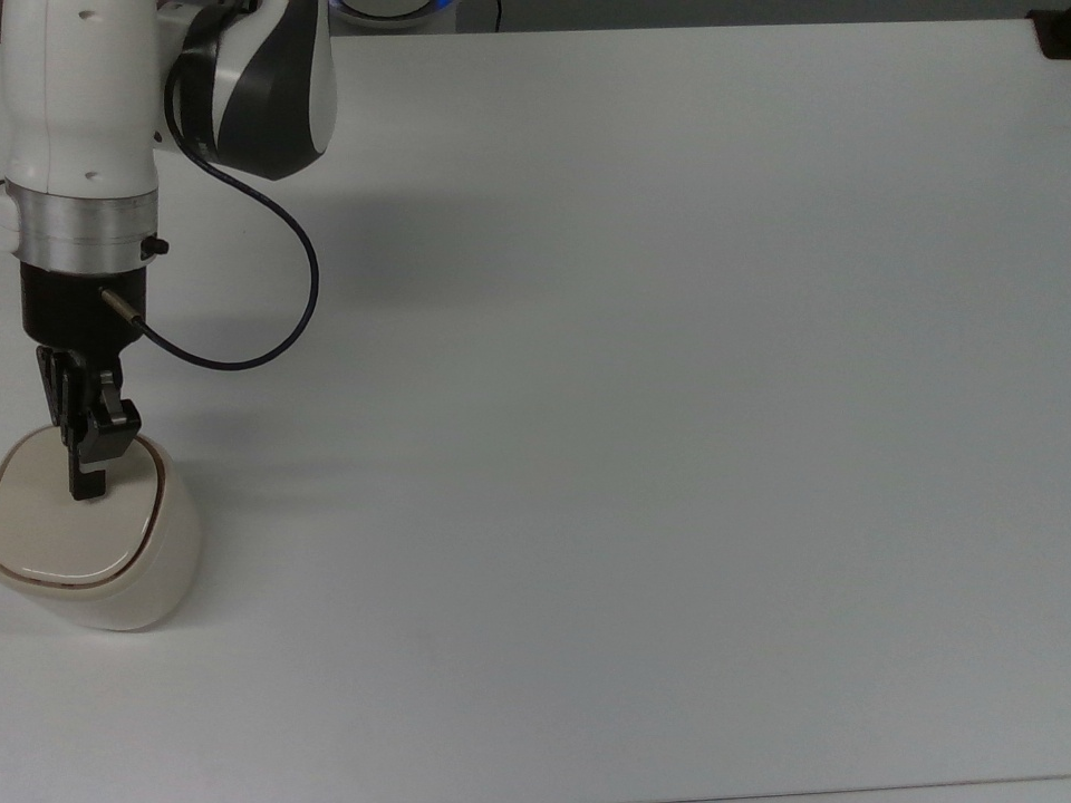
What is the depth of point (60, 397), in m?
0.670
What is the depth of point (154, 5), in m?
0.567
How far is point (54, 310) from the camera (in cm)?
60.9
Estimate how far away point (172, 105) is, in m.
0.625
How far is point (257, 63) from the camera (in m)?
0.614
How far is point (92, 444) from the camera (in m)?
0.641
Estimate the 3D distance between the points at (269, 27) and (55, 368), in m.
0.263
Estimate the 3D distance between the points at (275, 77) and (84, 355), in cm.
21.0
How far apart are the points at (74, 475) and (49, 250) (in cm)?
17.7
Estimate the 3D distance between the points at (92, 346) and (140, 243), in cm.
7.3
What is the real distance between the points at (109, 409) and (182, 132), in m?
0.184
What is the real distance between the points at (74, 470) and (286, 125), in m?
0.278
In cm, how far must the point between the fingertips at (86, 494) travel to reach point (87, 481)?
2.5
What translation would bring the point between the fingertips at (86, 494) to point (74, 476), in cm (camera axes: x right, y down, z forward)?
-0.1, -1.4, -2.0
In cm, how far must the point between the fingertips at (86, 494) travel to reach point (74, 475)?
2.5
